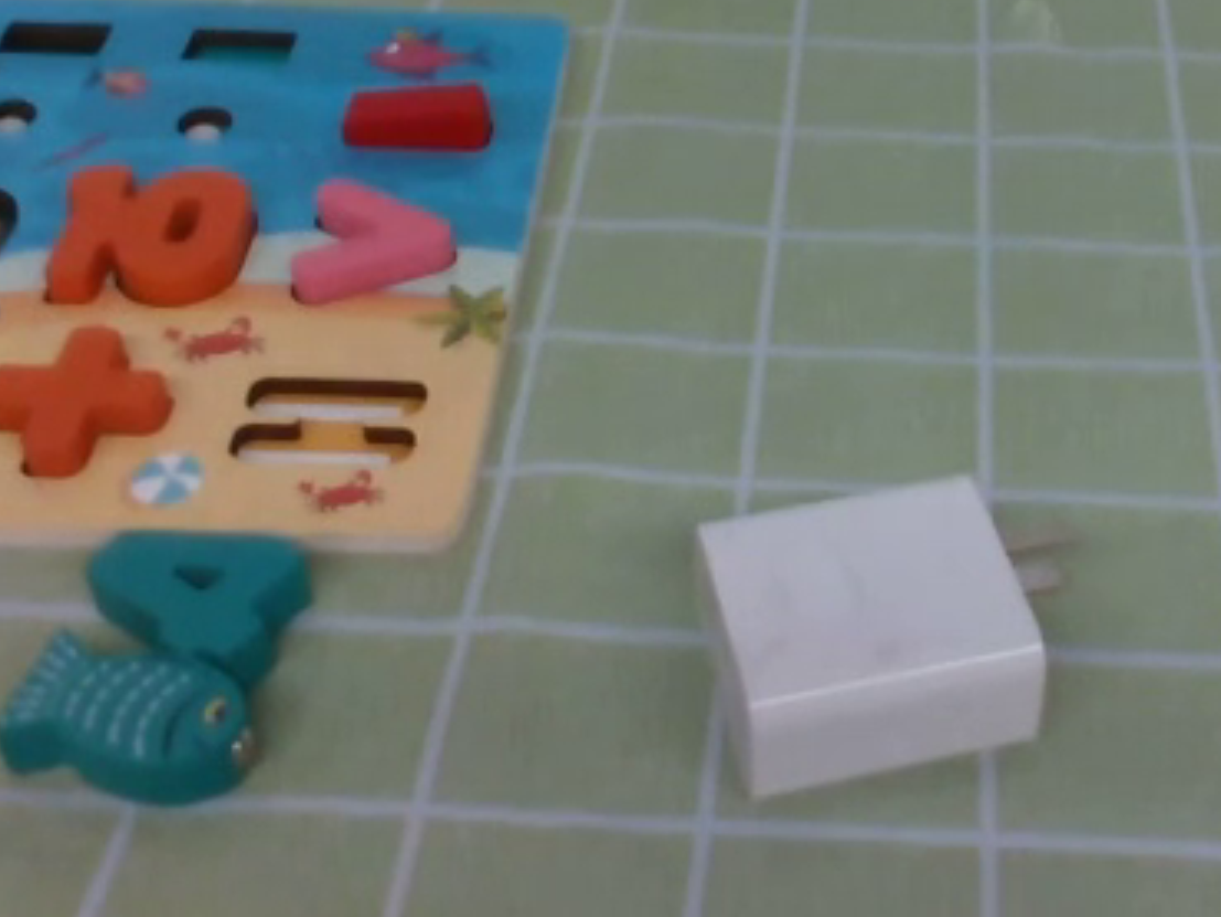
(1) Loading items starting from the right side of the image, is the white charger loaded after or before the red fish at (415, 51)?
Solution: before
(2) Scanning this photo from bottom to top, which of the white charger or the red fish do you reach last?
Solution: the red fish
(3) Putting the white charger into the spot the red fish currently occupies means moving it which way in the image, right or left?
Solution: left
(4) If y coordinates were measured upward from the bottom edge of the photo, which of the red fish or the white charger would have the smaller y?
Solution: the white charger
